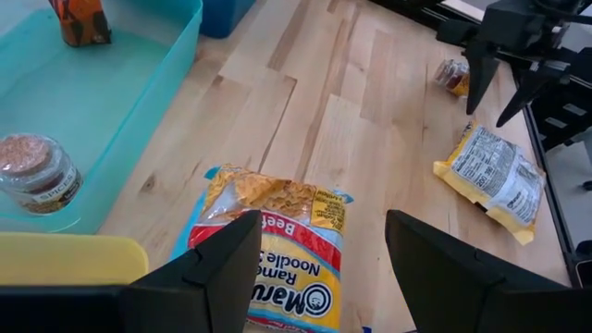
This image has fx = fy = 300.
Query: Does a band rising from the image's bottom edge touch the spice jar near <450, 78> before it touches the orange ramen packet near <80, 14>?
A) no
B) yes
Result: B)
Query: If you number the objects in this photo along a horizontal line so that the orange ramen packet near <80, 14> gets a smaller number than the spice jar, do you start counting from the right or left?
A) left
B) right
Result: A)
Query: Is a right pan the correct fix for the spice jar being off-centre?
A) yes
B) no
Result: A)
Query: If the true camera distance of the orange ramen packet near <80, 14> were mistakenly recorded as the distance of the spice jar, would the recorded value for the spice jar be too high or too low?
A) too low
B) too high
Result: A)
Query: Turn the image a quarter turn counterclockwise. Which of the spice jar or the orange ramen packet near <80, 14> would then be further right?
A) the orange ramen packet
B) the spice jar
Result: B)
